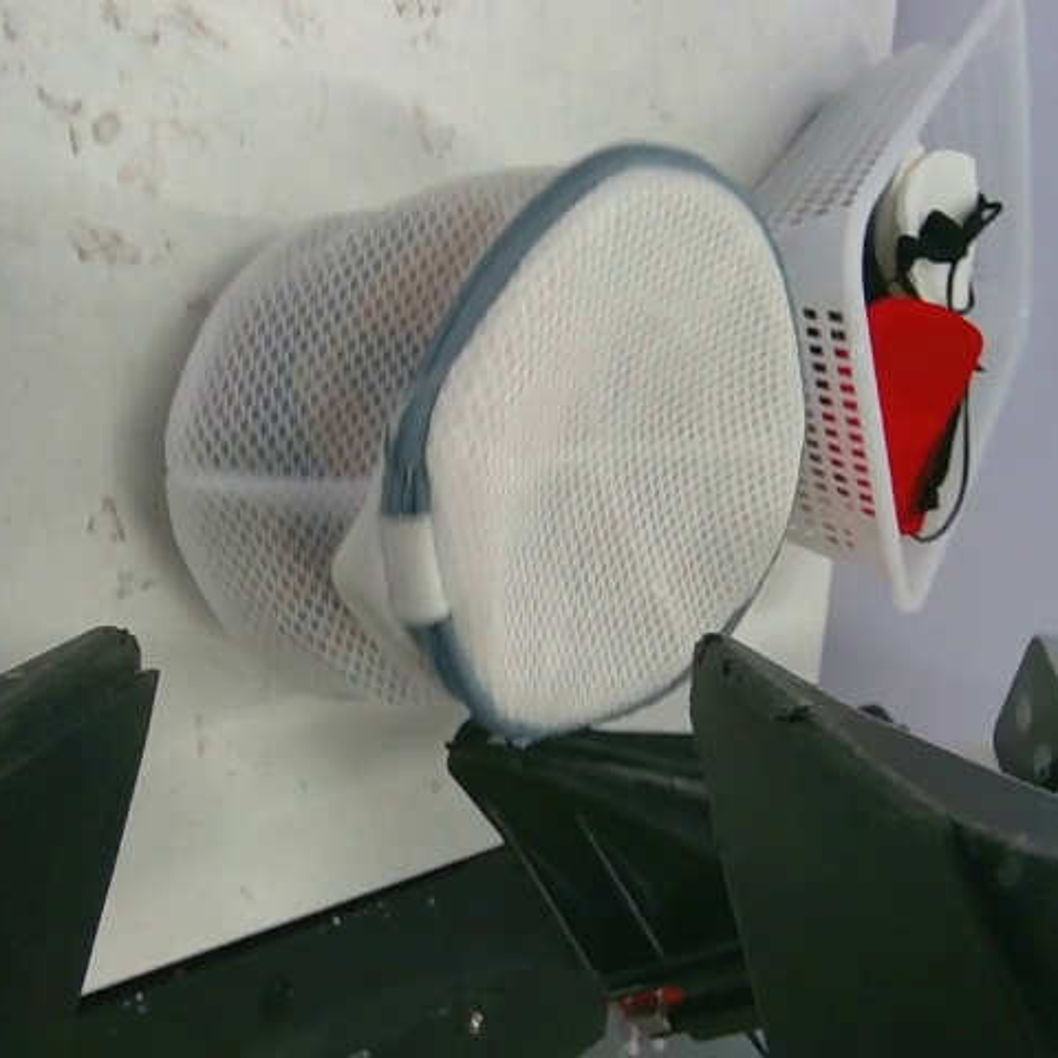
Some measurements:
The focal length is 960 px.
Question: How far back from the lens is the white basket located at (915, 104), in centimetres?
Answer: Around 47.8 centimetres.

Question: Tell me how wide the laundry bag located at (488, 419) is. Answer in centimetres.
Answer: Around 17.8 centimetres.

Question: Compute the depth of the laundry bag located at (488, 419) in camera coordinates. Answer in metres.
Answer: Around 0.198 metres.

